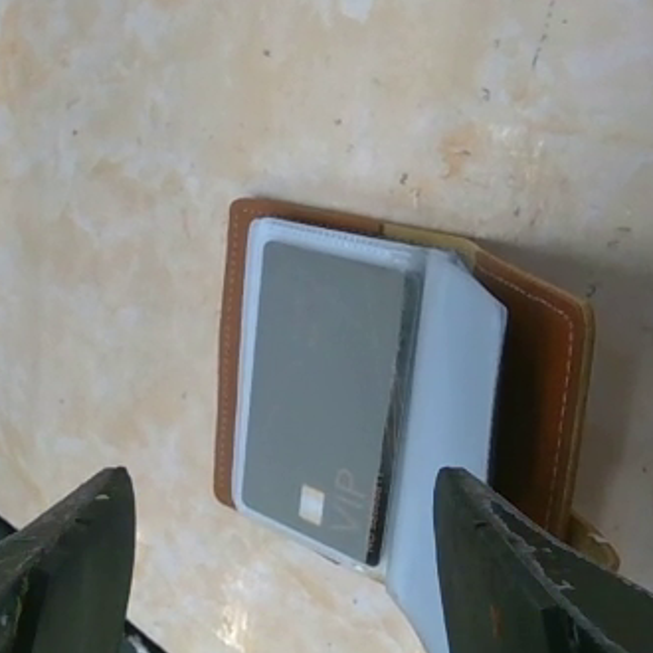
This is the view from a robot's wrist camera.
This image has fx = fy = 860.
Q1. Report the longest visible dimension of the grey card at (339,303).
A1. I make the grey card at (339,303) about 85 mm.

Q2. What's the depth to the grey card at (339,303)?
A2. Roughly 238 mm from the viewpoint.

